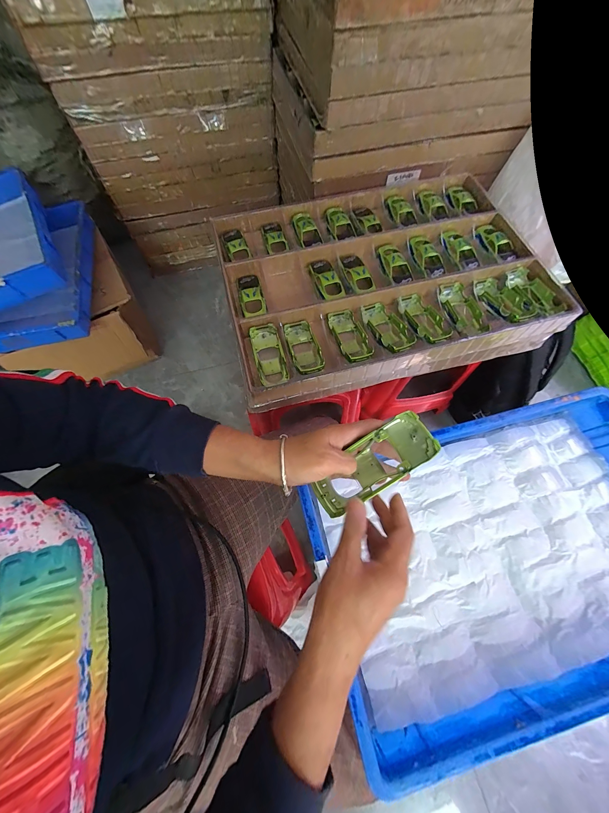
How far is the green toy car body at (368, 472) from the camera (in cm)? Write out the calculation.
Endpoints: (318, 502), (427, 429)
Real size: about 13.8 cm
Size in the image = sqrt((427 - 318)^2 + (502 - 429)^2) = 131 px
Focal length: about 280 px
Depth = focal length * real size / size in the image = 280 * 13.8 / 131 = 29.5 cm
